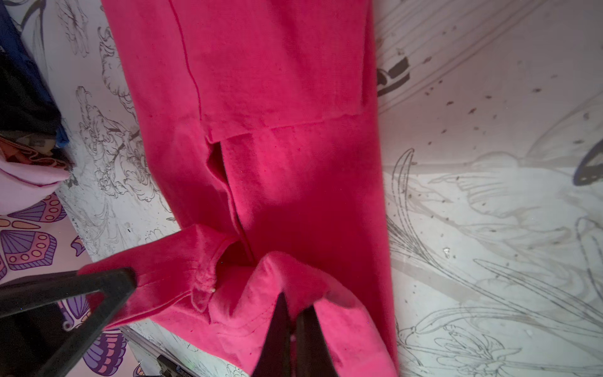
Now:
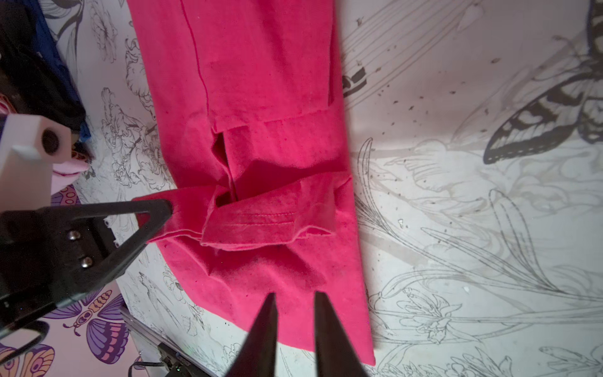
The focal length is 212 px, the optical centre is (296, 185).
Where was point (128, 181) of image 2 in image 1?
[114, 191]
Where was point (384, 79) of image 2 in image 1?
[435, 73]
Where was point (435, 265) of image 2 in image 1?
[490, 302]
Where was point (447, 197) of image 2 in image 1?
[513, 224]
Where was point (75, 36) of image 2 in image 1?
[40, 25]
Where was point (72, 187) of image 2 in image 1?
[55, 194]
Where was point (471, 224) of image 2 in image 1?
[544, 258]
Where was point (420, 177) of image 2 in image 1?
[477, 199]
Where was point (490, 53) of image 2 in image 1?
out of view
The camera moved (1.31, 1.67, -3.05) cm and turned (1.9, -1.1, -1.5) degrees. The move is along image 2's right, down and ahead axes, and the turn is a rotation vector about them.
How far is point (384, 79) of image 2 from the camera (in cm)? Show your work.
In image 1: (435, 73)
Lens distortion: small, but non-square pixels can throw off triangulation
Depth: about 12.6 cm
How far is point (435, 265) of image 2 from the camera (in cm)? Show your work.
In image 1: (490, 302)
Lens distortion: small, but non-square pixels can throw off triangulation
Depth: about 14.3 cm
